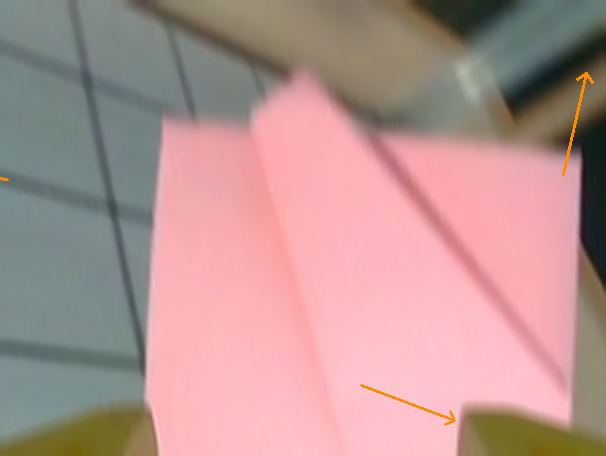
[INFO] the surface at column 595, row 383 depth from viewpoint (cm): 82.8
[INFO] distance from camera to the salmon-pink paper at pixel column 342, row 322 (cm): 21.1
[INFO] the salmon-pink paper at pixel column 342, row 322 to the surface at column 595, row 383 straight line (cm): 67.3
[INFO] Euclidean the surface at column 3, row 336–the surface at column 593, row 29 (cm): 66.4
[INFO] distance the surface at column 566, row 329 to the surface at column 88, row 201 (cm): 37.6
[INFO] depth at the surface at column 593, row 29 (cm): 89.6
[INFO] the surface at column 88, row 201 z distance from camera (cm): 54.1
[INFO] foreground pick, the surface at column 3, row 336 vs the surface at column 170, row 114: surface at column 3, row 336
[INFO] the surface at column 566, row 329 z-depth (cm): 21.6
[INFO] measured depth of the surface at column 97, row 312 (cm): 50.2
